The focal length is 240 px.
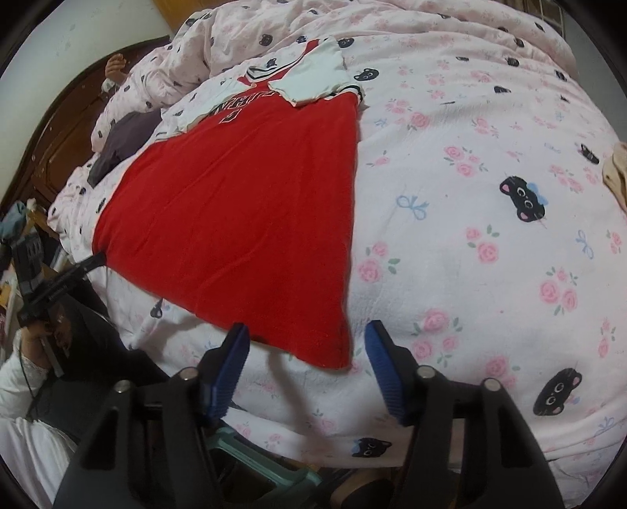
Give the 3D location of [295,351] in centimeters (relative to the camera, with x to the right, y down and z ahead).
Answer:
(-0.6, 4.6, 11.8)

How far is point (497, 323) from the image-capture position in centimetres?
8.0

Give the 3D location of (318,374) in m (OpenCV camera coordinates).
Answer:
(0.006, 0.061, 0.120)

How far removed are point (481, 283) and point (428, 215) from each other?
0.145ft

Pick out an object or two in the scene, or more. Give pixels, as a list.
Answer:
- dark wooden headboard [59, 129]
- beige cloth [615, 176]

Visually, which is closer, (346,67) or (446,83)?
(446,83)

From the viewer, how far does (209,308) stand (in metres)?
0.146

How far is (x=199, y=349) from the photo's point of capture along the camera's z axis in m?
0.171

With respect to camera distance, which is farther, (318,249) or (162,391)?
(318,249)

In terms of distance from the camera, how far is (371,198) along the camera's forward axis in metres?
0.129

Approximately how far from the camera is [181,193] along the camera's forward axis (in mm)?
194

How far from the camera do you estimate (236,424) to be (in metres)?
0.208

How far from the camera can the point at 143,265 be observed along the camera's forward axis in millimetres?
185

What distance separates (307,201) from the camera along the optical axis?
0.139m

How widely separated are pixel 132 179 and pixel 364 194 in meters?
0.321

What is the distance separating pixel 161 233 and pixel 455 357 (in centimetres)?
22.8

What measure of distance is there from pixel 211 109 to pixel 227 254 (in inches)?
11.41

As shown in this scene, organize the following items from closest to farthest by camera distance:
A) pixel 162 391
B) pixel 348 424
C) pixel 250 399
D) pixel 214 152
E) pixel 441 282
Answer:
pixel 162 391, pixel 441 282, pixel 348 424, pixel 250 399, pixel 214 152
